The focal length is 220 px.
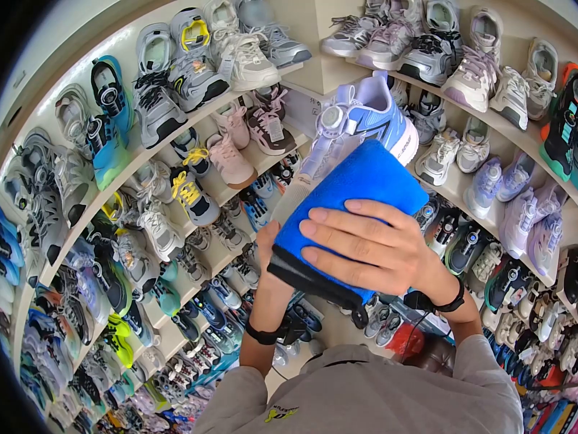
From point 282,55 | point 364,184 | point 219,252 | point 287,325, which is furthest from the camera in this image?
point 219,252

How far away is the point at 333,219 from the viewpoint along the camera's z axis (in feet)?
0.596

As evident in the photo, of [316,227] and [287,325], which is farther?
[287,325]

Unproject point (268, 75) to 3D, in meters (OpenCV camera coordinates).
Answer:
(-0.049, -0.278, 0.375)

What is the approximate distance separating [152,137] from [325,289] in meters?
0.373

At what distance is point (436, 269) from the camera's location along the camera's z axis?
0.745ft

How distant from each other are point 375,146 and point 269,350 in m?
0.391

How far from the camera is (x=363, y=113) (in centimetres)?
20.7

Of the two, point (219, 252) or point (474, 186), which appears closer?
point (474, 186)

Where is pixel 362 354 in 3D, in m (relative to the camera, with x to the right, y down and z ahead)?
(0.183, 0.360, 0.475)

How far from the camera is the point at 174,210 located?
646 mm

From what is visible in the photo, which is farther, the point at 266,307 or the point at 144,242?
the point at 144,242

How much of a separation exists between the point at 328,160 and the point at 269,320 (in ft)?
0.893

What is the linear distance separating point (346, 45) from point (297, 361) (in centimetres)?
162.8

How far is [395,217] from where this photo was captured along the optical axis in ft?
0.584

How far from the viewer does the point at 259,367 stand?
0.373 m

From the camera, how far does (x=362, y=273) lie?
0.561 ft

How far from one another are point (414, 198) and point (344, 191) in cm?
7.0

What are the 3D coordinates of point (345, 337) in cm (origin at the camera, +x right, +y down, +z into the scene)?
(38.0, 85.5, 136.6)

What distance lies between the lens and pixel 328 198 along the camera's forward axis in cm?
18.7

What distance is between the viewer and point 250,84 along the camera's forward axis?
0.387m

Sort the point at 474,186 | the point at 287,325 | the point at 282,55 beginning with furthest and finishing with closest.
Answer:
the point at 474,186
the point at 282,55
the point at 287,325

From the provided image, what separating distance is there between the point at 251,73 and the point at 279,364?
1.558m
